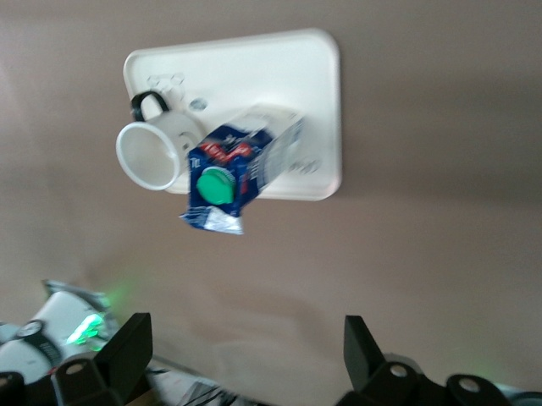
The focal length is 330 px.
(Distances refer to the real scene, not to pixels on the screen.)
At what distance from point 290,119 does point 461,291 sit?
1.203 ft

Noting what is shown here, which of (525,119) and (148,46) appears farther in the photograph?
(148,46)

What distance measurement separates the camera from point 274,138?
35.8cm

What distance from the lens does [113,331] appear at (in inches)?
35.14

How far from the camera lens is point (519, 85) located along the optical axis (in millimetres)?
347

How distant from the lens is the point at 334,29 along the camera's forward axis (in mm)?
375

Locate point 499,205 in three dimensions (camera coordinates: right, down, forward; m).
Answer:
(0.289, 0.002, 0.415)

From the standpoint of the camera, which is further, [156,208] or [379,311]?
[156,208]

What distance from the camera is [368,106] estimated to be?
0.405m

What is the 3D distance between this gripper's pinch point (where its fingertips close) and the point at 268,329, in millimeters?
556

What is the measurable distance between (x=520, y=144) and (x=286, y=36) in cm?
30.1

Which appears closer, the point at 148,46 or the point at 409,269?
the point at 148,46

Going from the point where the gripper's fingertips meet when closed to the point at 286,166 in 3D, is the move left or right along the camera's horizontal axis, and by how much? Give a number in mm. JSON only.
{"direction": "right", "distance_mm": 29}

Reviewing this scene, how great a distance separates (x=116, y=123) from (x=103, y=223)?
0.797 feet

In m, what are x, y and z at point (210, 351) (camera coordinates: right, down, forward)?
(-0.153, 0.359, 0.794)

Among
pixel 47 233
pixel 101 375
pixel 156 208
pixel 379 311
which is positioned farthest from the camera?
pixel 47 233

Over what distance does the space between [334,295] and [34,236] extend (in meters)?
0.723

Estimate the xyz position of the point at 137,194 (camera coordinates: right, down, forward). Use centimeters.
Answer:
(-25.1, -1.9, 60.6)

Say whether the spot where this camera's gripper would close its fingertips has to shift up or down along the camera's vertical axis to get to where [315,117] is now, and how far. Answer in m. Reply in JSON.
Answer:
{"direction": "up", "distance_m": 0.174}

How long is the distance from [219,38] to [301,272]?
0.387m

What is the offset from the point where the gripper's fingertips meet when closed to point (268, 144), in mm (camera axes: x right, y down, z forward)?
(5, -123, 180)

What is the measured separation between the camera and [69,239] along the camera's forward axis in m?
0.747

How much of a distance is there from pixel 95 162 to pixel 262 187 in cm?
39.7

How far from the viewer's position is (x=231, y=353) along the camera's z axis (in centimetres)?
77.0

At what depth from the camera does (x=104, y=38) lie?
472 mm

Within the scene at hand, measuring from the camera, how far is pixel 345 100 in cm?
41.1

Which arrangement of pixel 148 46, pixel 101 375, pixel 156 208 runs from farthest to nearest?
1. pixel 156 208
2. pixel 148 46
3. pixel 101 375
